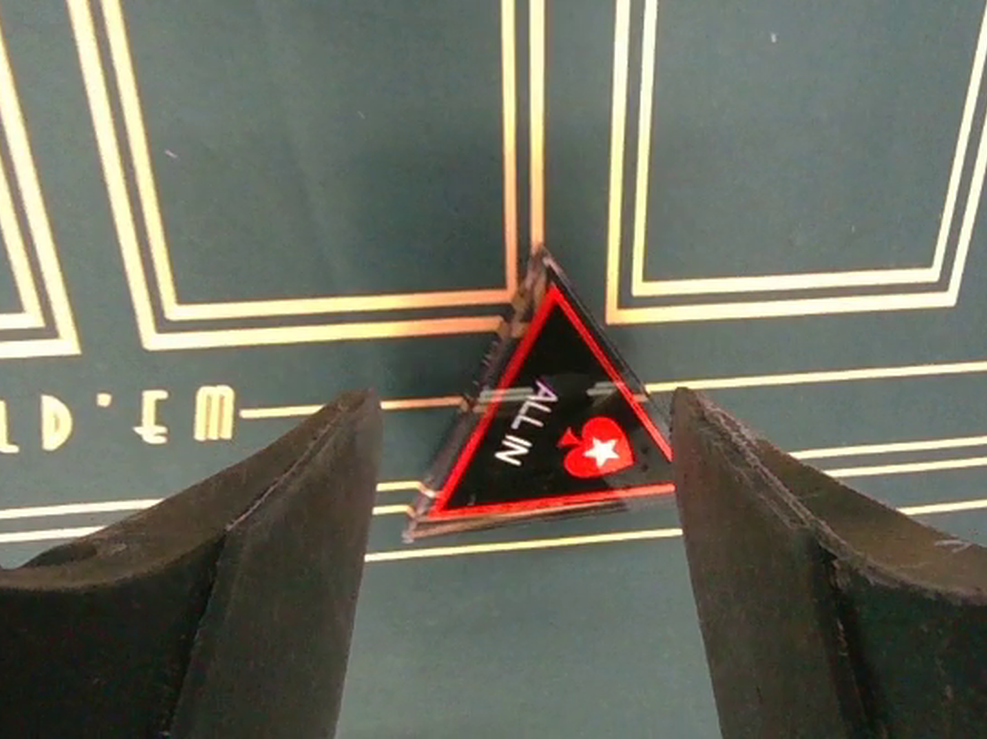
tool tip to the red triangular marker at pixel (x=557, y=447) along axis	1 centimetre
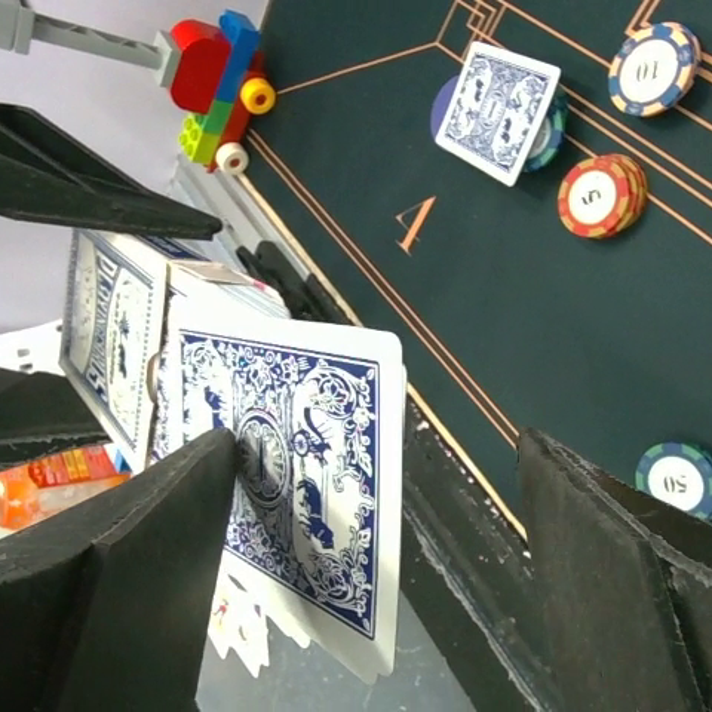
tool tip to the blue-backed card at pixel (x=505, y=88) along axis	28 centimetres
